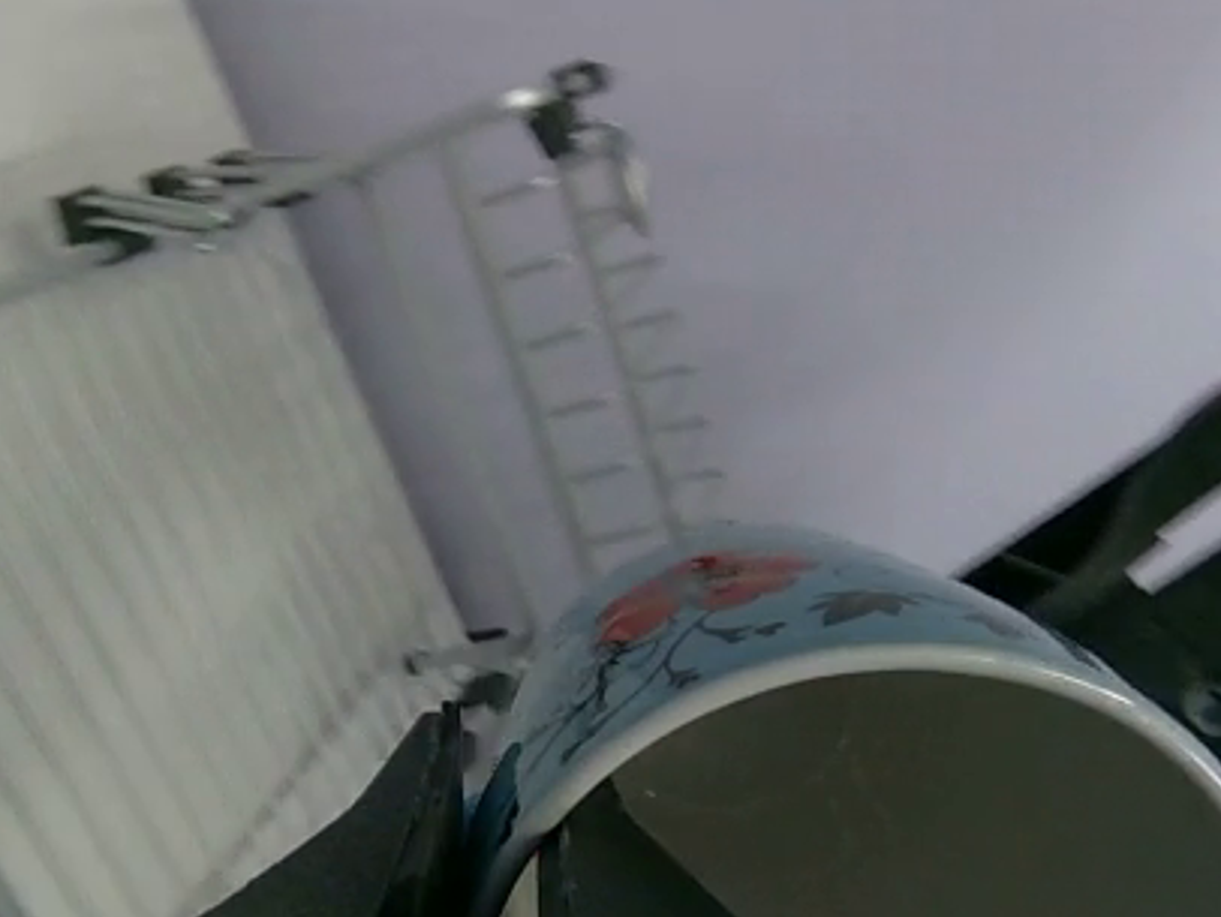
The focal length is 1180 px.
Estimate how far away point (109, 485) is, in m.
0.54
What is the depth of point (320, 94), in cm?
72.6
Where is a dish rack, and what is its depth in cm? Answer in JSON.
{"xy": [49, 599], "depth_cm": 49.1}
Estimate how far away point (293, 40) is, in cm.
71.3
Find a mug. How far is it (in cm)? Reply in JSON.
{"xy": [903, 780], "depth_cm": 17.4}
